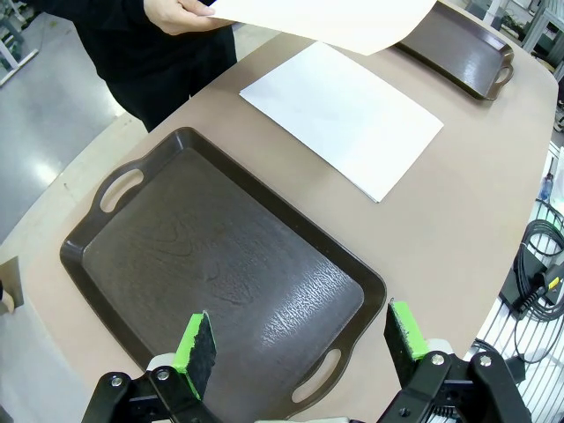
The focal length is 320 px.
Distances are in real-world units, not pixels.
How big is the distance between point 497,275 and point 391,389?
239mm

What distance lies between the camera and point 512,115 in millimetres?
531

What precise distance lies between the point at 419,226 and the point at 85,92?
2156 millimetres

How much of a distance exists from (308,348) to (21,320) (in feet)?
5.308

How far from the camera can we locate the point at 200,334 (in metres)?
0.123

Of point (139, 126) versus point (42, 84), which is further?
point (42, 84)

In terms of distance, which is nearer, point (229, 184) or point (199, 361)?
point (199, 361)

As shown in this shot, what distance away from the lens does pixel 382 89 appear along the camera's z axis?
1.744ft

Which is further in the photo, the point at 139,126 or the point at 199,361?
the point at 139,126

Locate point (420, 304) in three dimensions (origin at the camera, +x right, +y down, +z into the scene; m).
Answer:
(0.189, 0.122, 0.394)

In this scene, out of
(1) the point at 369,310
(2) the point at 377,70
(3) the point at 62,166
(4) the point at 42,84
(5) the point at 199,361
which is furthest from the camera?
(4) the point at 42,84

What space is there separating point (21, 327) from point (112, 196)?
141.0 centimetres

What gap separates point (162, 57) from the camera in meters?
0.605

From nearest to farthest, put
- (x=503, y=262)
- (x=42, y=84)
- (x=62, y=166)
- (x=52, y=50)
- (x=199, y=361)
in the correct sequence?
(x=199, y=361) < (x=503, y=262) < (x=62, y=166) < (x=42, y=84) < (x=52, y=50)

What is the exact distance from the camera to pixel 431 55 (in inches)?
22.53

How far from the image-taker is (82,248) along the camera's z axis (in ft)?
1.346

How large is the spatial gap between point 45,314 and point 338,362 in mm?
434

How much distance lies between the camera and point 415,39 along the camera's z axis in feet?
1.936

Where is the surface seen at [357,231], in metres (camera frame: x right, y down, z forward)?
(0.104, 0.023, 0.432)

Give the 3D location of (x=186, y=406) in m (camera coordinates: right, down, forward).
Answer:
(-0.028, 0.056, 0.078)

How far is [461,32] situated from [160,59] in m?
0.723

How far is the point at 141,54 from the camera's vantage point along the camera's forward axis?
0.559 metres

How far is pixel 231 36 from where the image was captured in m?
0.761
